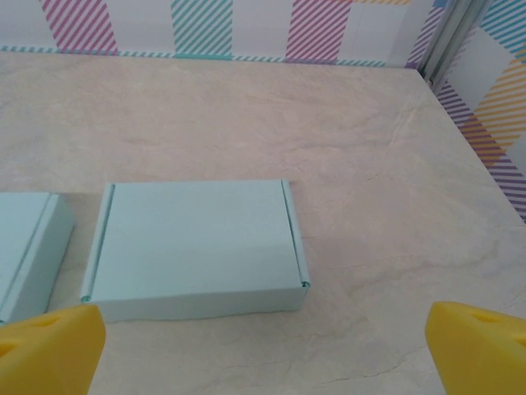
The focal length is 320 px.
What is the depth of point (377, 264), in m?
0.289
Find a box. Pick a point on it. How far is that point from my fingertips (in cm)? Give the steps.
Where the fingertips would meet: pixel (264, 320), depth ≈ 9.3 cm
Box: pixel (205, 248), depth ≈ 23.6 cm
Forward = object depth − fingertip depth = 23.6 − 9.3 = 14.3 cm
Right of the fingertips ≈ -4.0 cm
Down from the fingertips ≈ 0.2 cm
Straight-line distance = √(forward² + right² + down²) = √(14.3² + (-4.0)² + 0.2²) = 14.9 cm
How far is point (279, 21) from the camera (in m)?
0.484
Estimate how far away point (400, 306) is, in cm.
26.6
